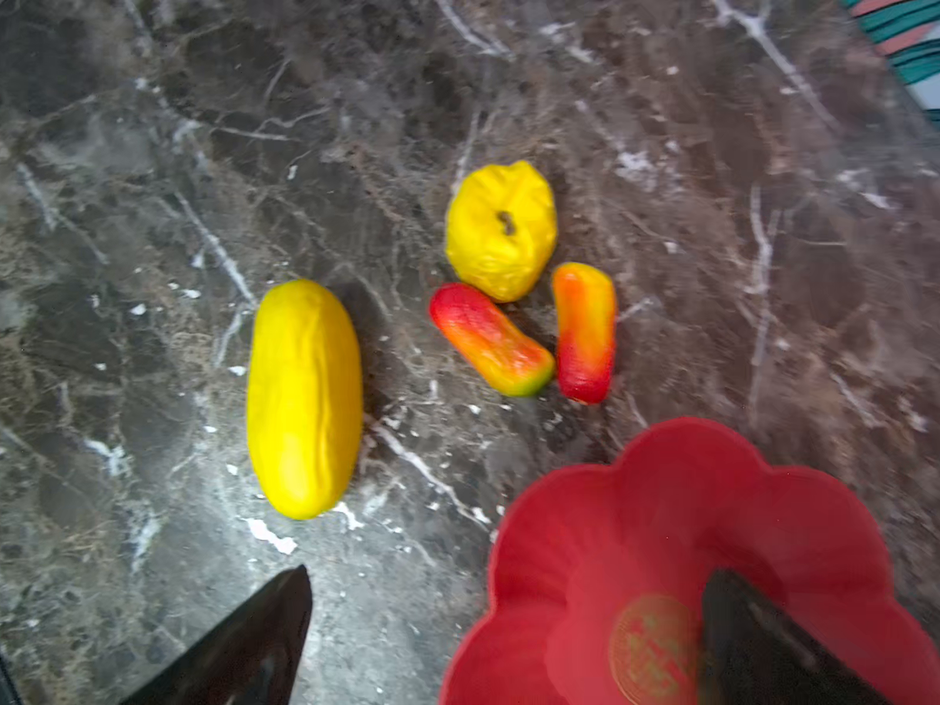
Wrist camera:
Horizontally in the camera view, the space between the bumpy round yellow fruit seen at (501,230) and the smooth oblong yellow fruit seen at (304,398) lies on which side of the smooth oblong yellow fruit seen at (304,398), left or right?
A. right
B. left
A.
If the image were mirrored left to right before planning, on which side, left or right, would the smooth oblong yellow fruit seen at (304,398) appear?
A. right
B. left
A.
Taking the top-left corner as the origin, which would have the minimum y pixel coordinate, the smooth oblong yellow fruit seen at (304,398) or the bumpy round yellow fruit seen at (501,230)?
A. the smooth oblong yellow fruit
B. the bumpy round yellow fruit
B.
